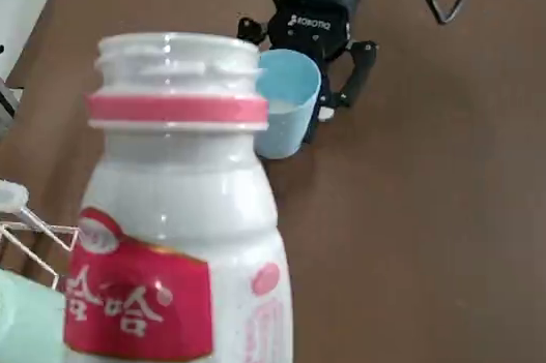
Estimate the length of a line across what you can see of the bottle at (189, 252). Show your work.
Actual span ≈ 4.8 cm
Endpoints: (72, 252), (285, 252)
Apparent span = 285 − 72 = 213 px
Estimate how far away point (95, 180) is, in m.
0.09
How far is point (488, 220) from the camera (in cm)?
36.9
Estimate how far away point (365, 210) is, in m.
0.38
